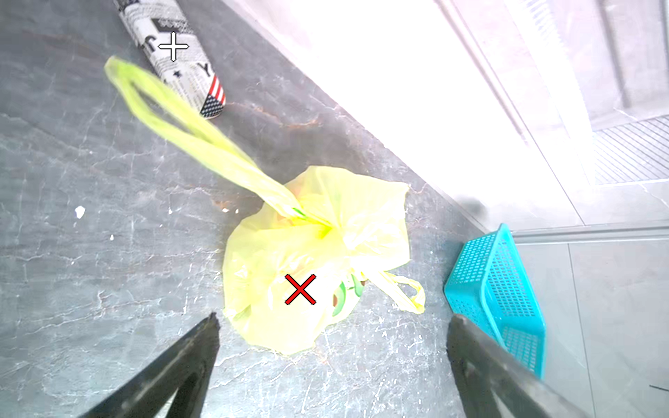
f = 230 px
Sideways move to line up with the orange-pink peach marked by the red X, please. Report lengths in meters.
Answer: left: 0.03
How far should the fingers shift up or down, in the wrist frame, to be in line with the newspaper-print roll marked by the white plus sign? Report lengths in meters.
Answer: up: 0.11
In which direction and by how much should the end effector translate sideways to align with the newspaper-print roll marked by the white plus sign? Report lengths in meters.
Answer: left: 0.18
